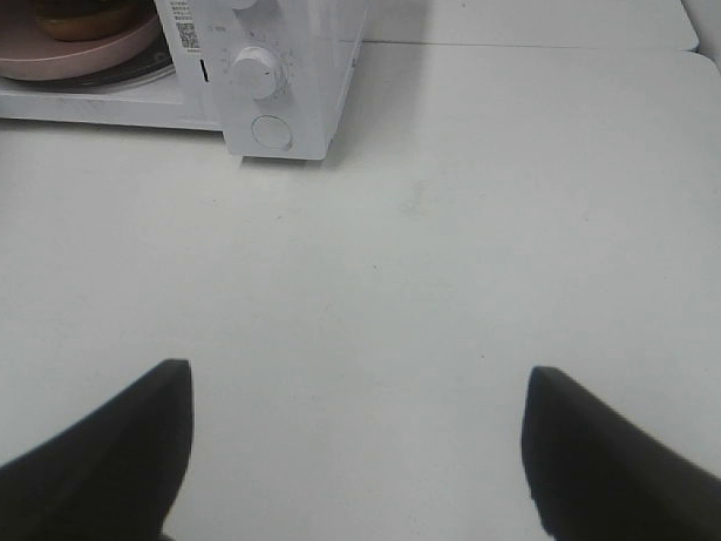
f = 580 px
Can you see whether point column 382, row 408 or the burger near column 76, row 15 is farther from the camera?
the burger near column 76, row 15
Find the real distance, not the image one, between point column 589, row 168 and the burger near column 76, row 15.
52.6 cm
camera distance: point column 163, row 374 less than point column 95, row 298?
yes
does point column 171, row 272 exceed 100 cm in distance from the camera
no
